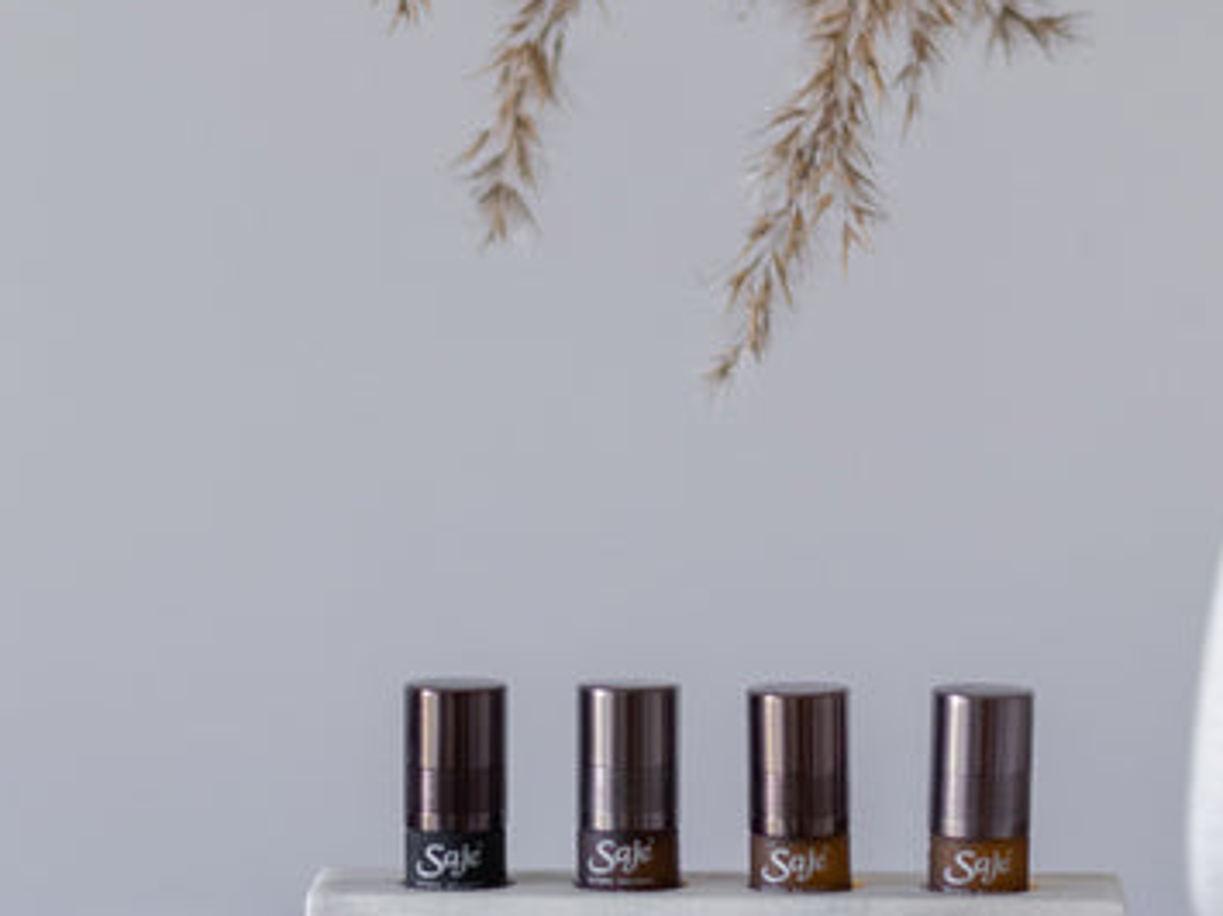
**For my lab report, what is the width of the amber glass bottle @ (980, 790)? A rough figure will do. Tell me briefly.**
My estimate is 2 cm.

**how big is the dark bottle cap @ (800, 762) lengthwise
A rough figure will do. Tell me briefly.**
Around 3 cm, longest side.

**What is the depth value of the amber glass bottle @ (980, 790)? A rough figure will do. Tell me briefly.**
Estimated at 71 cm.

